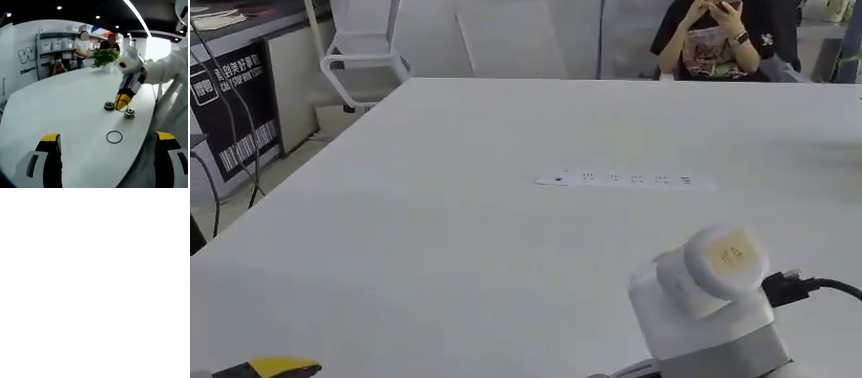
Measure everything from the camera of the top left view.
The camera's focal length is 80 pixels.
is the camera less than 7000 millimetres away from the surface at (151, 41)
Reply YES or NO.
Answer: YES
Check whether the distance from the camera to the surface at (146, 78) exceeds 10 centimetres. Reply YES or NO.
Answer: YES
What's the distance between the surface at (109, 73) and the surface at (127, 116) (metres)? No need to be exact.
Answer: Close to 0.73 metres.
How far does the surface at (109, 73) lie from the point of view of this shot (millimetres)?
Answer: Around 916 millimetres.
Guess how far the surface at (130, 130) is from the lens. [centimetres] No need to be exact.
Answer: 22 centimetres or so.
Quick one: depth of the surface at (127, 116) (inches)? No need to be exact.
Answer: About 10 inches from the camera.
